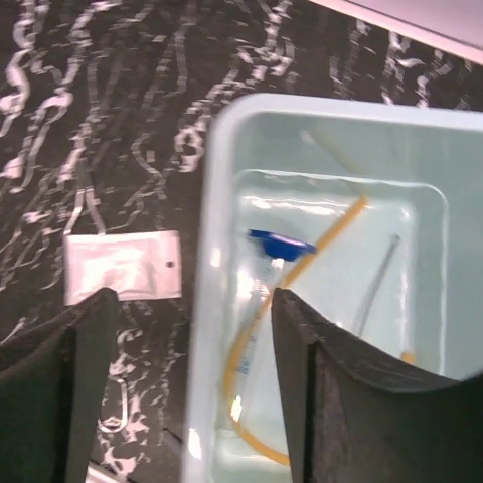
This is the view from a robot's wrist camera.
Relative to the end effector, the teal bin seen at (458, 175) falls on the right.
In this image, the depth of the teal bin seen at (458, 175) is roughly 316 millimeters.
